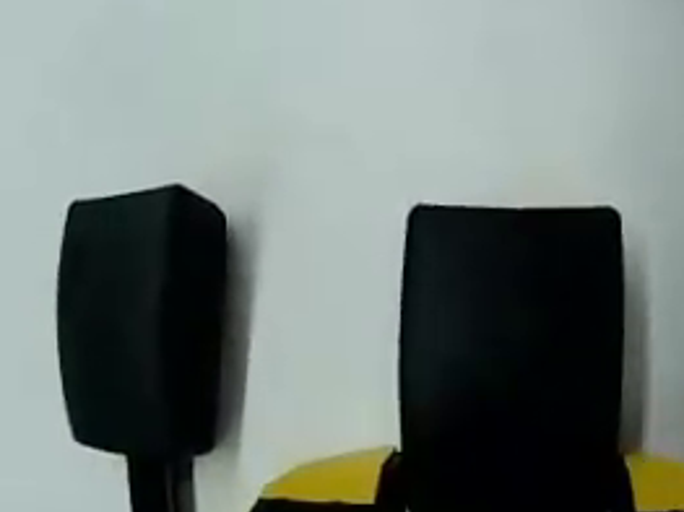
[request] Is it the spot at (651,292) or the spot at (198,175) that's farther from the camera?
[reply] spot at (198,175)
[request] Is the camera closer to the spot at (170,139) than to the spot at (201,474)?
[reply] no
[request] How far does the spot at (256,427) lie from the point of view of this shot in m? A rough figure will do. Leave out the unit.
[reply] 0.15
